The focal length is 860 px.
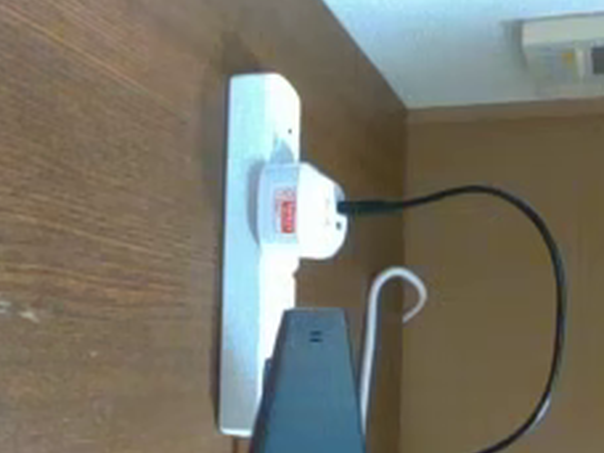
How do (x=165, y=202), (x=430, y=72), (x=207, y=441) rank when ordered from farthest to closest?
(x=430, y=72)
(x=207, y=441)
(x=165, y=202)

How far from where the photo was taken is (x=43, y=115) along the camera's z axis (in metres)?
0.333

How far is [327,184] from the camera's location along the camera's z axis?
47.6 cm

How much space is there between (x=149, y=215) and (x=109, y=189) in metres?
0.035

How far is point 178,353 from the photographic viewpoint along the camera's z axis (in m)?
0.429

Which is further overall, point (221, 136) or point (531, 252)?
point (531, 252)

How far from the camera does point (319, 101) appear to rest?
2.117 ft

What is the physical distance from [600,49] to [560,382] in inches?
12.94

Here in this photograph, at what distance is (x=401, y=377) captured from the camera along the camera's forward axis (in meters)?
0.896

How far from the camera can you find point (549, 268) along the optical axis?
2.853ft

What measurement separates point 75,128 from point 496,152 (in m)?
0.630

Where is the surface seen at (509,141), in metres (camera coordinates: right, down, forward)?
(0.217, -0.087, 0.907)

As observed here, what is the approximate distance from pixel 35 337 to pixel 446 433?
2.065 ft

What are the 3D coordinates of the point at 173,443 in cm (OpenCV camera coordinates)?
(-6.4, 10.8, 41.9)

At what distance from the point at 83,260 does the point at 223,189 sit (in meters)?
0.142

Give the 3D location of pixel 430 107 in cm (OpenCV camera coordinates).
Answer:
(13.6, -12.4, 92.5)

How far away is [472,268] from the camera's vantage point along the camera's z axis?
2.946 ft

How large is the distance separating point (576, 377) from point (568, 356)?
0.073 ft

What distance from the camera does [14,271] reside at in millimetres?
313

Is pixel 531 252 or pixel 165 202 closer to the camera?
pixel 165 202

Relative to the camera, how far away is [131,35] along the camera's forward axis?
1.301 feet

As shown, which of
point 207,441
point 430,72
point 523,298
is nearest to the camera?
point 207,441
